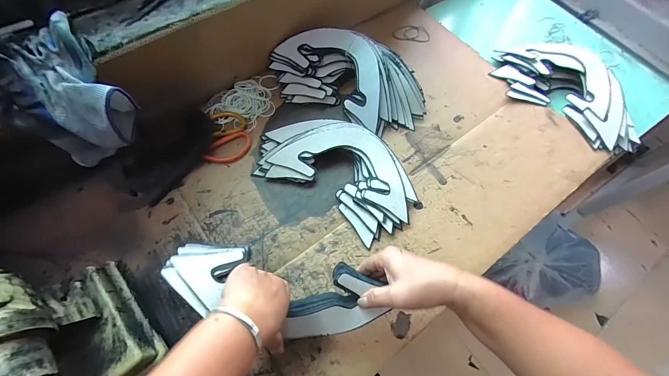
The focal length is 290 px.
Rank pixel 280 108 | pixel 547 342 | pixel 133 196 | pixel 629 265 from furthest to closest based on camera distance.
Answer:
pixel 629 265
pixel 280 108
pixel 133 196
pixel 547 342

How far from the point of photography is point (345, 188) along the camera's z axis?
0.501 metres

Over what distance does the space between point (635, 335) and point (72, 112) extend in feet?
5.839

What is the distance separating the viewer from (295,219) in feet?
1.605

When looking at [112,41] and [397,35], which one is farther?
[397,35]

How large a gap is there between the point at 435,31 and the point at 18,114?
2.470 feet

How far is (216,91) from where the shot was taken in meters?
0.571

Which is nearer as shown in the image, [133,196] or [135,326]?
[135,326]

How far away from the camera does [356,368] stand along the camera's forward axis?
39.7cm

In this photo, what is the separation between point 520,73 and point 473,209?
0.345 metres

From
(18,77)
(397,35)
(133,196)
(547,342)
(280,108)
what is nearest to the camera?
(547,342)

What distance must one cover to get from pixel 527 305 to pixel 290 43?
0.558m

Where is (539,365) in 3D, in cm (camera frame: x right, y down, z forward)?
(19.2, 16.6, 27.3)

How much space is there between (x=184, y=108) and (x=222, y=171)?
0.137 m

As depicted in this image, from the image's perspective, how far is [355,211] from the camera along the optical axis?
48.7 centimetres

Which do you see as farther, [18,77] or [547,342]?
[18,77]

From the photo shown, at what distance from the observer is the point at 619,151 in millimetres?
561

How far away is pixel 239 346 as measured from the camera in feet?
0.805

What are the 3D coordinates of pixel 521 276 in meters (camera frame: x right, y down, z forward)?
(0.675, 0.319, 1.053)

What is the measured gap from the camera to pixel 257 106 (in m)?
0.573

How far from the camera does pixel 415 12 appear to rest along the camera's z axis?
0.713m

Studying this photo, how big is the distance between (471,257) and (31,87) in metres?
0.629

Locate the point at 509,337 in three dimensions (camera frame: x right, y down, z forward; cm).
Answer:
(17.4, 14.8, 29.0)
